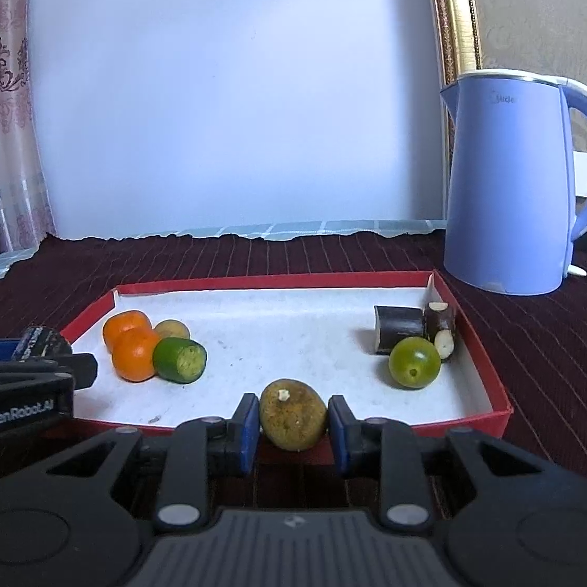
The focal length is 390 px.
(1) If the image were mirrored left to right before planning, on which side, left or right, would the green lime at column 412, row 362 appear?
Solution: left
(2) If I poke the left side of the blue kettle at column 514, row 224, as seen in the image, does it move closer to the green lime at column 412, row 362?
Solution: no
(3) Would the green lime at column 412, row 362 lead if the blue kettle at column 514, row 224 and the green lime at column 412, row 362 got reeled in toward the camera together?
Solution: yes
